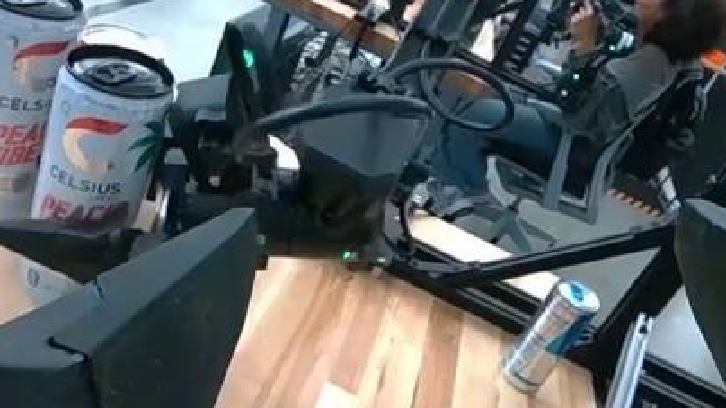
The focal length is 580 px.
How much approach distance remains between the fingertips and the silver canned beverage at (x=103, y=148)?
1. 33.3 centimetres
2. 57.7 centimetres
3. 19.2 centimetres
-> 3
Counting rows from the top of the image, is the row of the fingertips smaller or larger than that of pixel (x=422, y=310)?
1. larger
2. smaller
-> 2
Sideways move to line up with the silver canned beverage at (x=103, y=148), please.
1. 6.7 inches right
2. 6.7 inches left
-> 2
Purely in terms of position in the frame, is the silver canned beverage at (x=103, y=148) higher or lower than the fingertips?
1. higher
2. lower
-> 1
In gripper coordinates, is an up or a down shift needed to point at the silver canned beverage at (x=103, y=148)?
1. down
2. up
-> 1
